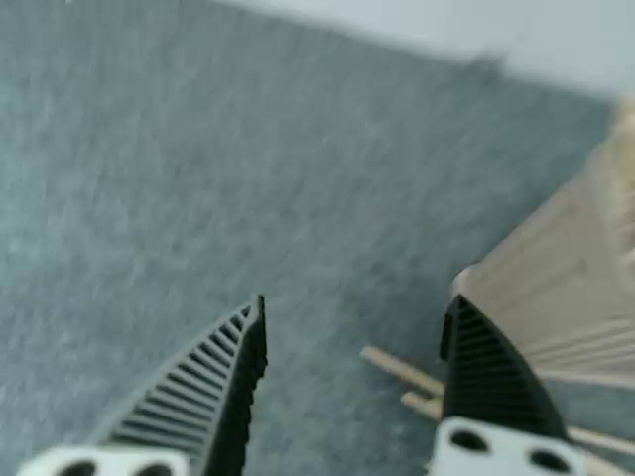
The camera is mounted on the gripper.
Question: Guess how far the surface at (309, 91) is from the lens.
Options: 37.8 cm | 15.4 cm | 24.1 cm | 9.8 cm
Answer: 37.8 cm

Question: Guess how far the surface at (374, 141) is from the lens.
Options: 50.5 cm | 71.0 cm | 35.9 cm | 99.9 cm
Answer: 35.9 cm

Question: Guess how far the surface at (223, 125) is from the lens.
Options: 35.4 cm | 70.9 cm | 142.2 cm | 285.3 cm
Answer: 35.4 cm

Question: Guess how far the surface at (102, 77) is from the lens.
Options: 152.4 cm | 94.7 cm | 36.5 cm | 58.8 cm
Answer: 36.5 cm

Question: Guess how far the surface at (243, 189) is from the lens.
Options: 107.0 cm | 59.2 cm | 18.1 cm | 32.7 cm
Answer: 32.7 cm

Question: Guess how far the surface at (353, 325) is from the lens.
Options: 76.2 cm | 47.0 cm | 29.0 cm | 17.9 cm
Answer: 29.0 cm

Question: how far away is the surface at (28, 412) from the camera in this shot
Options: 25.1 cm | 16.9 cm
Answer: 25.1 cm

